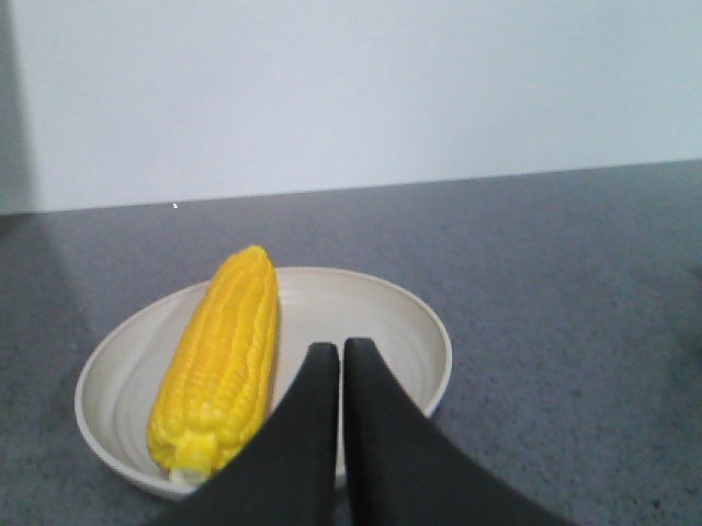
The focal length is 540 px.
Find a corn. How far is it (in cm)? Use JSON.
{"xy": [208, 411], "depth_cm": 22.4}
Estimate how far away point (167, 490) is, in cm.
21.2
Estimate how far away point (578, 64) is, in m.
0.63
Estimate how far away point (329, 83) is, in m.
0.61
